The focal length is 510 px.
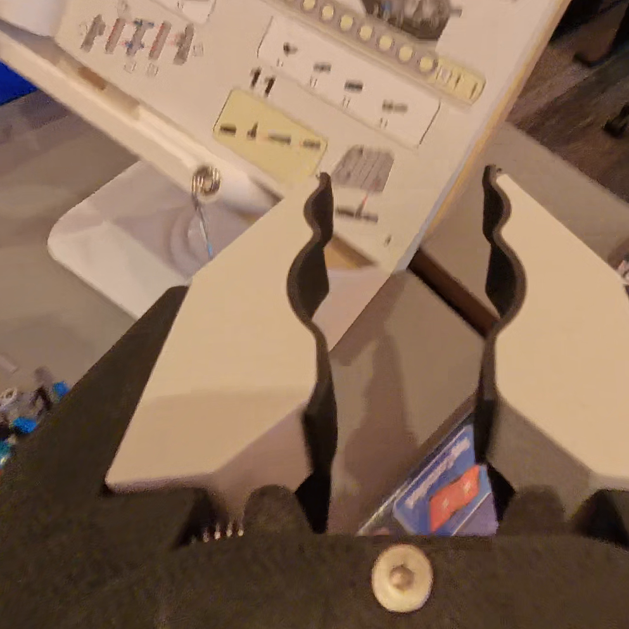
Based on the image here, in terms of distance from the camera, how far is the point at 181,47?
0.192 metres

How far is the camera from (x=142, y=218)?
1.320 feet

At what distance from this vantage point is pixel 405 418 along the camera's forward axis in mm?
318

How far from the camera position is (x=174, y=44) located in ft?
0.634

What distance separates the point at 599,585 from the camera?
50 millimetres

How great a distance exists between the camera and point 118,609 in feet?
0.186

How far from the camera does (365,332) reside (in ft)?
1.135

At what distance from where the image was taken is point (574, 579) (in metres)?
0.051

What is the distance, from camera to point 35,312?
379 mm
